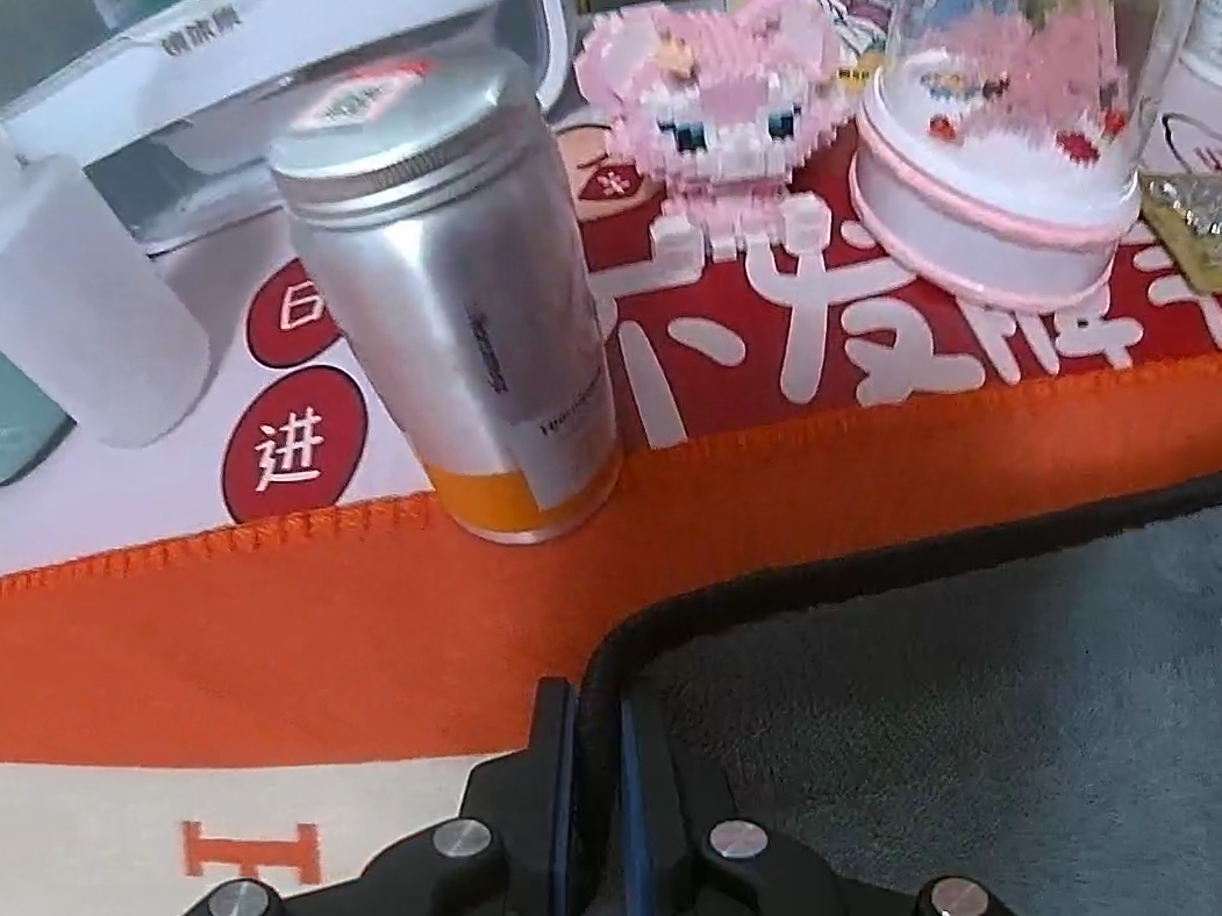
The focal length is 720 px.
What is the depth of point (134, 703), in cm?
18.5
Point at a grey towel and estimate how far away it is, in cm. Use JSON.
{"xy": [1052, 780], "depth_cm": 13.2}
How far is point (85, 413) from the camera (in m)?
0.216
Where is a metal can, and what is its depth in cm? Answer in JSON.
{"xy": [459, 315], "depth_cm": 12.3}
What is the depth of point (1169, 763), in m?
0.125
